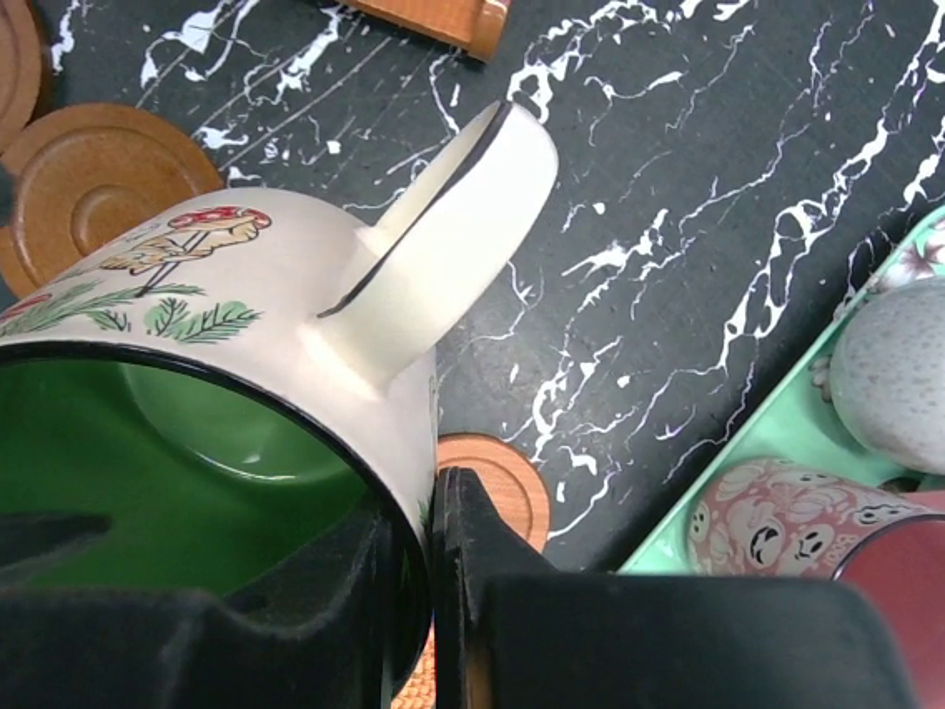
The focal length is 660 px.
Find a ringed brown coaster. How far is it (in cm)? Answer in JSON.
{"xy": [100, 167], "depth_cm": 29.7}
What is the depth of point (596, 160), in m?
0.331
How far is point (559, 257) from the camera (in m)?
0.336
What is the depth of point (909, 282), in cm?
31.8
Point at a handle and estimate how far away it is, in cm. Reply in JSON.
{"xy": [460, 223], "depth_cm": 10.2}
